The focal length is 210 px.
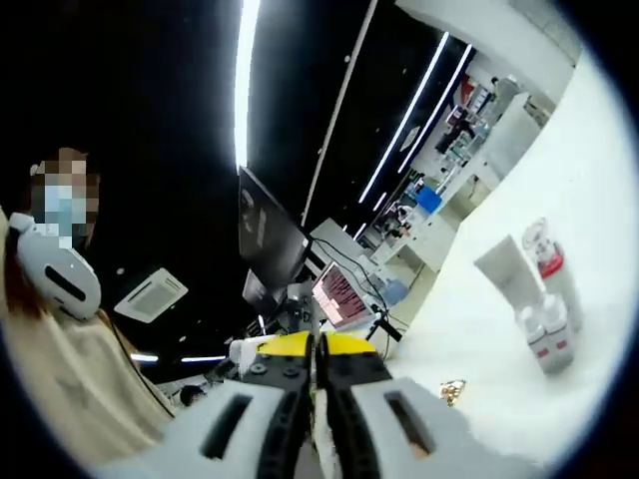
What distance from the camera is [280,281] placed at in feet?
2.741

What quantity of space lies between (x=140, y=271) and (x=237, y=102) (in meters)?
2.108

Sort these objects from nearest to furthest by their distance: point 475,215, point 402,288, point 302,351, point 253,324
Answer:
point 302,351, point 475,215, point 402,288, point 253,324

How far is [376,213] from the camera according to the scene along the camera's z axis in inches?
210.87

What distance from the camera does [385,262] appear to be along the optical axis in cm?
375.8

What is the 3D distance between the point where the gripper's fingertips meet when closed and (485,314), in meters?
0.411

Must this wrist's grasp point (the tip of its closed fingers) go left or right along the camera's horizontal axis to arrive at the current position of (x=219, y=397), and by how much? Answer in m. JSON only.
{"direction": "left", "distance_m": 0.042}

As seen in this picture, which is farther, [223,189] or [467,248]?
[223,189]

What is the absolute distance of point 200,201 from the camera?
78.56 inches

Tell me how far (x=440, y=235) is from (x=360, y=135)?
7.731 feet

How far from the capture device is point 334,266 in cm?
69.6

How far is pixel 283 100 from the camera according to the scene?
6.319ft

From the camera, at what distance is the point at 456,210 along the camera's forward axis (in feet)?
8.215

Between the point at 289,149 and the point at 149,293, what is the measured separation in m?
2.686

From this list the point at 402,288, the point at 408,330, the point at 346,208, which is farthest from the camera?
the point at 346,208

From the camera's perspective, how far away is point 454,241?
0.905 meters

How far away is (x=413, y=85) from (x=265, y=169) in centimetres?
353.5

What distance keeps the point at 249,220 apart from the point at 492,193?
3.786 ft

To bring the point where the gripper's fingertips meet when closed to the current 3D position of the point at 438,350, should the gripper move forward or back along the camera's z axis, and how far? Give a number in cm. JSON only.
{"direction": "forward", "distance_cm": 25.1}

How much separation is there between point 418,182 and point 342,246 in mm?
2705

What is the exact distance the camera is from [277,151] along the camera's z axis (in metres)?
2.515

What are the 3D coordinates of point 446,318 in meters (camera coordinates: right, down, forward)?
(0.354, 0.220, 0.464)

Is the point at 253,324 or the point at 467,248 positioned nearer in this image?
the point at 467,248

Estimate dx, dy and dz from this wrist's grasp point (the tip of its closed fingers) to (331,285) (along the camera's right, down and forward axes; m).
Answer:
(0.042, 0.120, 0.636)

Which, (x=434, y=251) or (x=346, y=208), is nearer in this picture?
(x=434, y=251)

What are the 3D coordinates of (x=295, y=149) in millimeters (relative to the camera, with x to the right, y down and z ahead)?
(-311, -1238, 2703)

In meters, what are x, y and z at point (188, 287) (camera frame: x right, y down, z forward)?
(-2.041, 0.779, 2.792)
